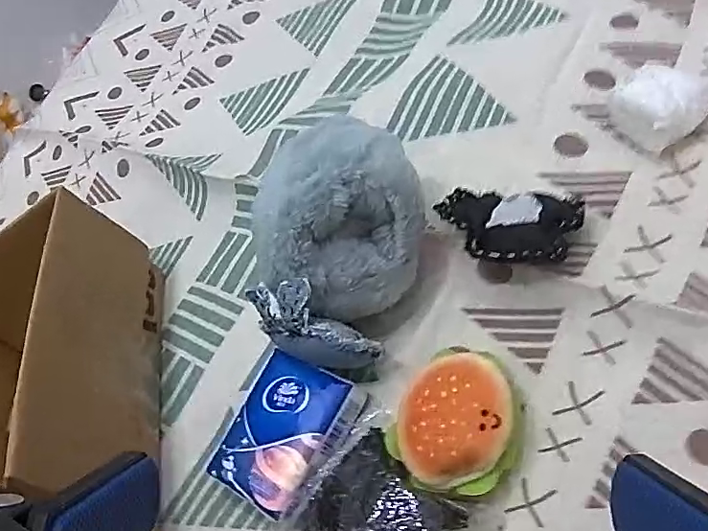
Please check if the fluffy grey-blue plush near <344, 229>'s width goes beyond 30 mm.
Yes.
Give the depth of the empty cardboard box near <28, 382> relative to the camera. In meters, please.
Approximately 0.290 m.
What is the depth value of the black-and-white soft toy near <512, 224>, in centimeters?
Approximately 30.7 cm.
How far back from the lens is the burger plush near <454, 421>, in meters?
Approximately 0.277 m.
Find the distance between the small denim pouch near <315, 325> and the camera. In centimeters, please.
Approximately 30.2 cm.
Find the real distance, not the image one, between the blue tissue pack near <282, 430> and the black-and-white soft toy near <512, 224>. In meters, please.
Approximately 0.136 m.
